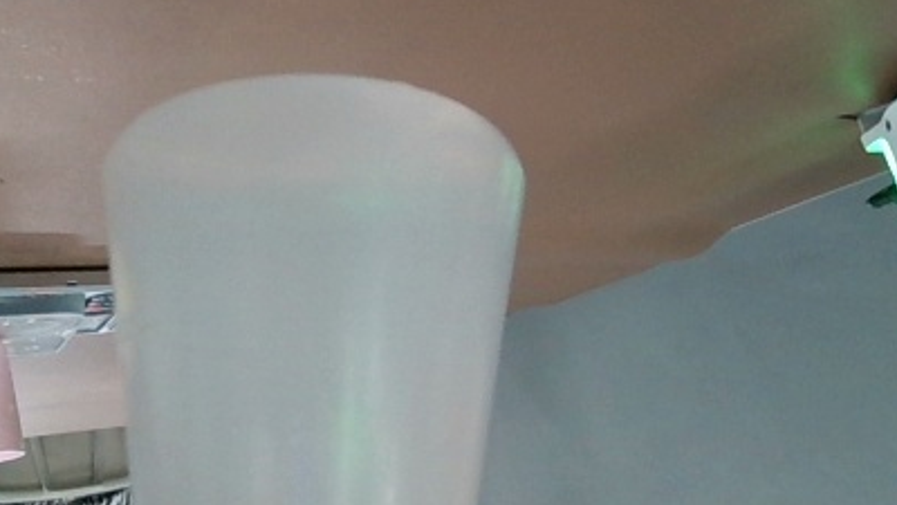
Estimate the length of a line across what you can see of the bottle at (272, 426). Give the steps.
Actual size ≈ 5.0 cm
Endpoints: (128, 426), (487, 426)
Size in the image = 487 - 128 = 359 px
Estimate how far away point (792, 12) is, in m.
0.406
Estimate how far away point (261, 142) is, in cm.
10.7
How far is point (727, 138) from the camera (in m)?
0.581
